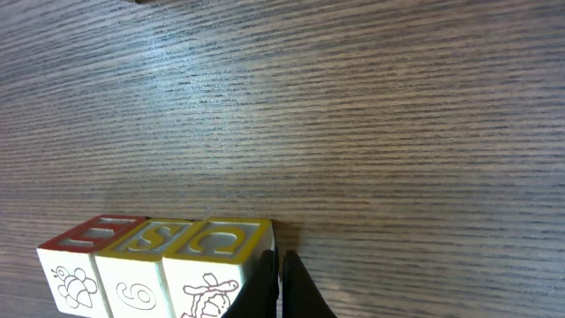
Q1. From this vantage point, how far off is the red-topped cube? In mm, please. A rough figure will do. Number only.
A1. 105

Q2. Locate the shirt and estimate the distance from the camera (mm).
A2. no shirt in this image

